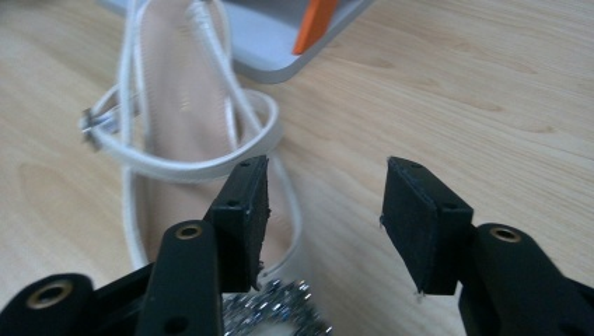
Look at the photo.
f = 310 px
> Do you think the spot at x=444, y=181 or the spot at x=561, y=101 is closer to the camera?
The spot at x=444, y=181.
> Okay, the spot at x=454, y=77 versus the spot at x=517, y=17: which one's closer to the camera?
The spot at x=454, y=77.
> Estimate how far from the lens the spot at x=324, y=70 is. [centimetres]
About 24.2 cm.
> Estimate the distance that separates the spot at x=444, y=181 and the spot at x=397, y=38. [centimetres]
About 14.7 cm.
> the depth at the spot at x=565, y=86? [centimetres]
About 23.1 cm.
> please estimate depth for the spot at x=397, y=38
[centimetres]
About 26.6 cm.
